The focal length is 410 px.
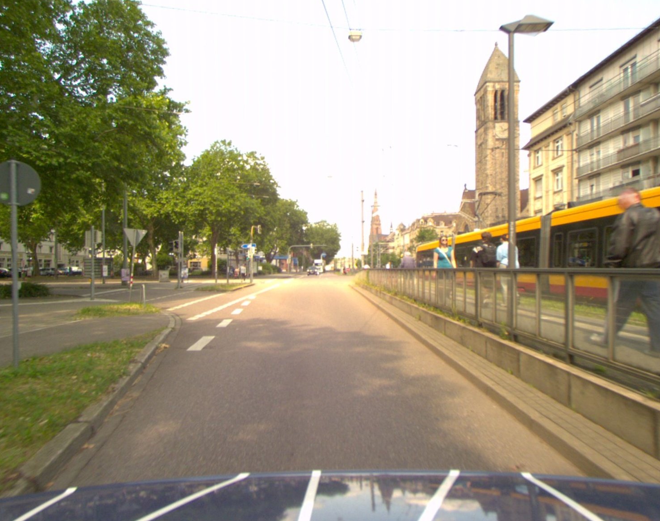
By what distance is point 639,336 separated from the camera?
4.39m

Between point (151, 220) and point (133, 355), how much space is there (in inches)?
1758

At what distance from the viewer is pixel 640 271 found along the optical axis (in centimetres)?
427

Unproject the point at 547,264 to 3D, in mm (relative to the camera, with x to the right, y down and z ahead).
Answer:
(7986, 158, 15388)

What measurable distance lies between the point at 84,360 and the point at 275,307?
9.49 meters

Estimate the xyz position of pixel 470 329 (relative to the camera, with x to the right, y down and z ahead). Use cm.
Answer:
(240, 119, 710)

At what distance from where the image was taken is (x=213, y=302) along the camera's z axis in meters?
18.0

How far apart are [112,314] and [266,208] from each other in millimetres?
41701

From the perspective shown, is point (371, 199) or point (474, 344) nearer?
point (474, 344)

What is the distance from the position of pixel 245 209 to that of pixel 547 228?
134ft

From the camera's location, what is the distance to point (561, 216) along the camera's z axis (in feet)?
47.8

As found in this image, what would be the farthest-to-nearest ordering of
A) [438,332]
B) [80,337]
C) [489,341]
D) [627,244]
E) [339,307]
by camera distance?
[339,307] > [80,337] > [438,332] > [489,341] > [627,244]

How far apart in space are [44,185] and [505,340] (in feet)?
93.3

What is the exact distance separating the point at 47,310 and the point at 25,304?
14.3 feet

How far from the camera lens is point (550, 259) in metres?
15.2

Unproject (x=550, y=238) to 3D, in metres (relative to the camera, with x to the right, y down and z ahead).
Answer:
(8.03, -0.79, 15.30)

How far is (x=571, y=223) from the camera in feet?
45.6

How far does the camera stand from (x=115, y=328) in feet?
33.2

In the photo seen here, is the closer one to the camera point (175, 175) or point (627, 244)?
point (627, 244)

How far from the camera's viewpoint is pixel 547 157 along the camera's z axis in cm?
4481

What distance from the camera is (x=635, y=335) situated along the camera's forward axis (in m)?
4.41

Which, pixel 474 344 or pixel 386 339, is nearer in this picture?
pixel 474 344

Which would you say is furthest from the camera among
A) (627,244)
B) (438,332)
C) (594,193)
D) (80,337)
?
(594,193)
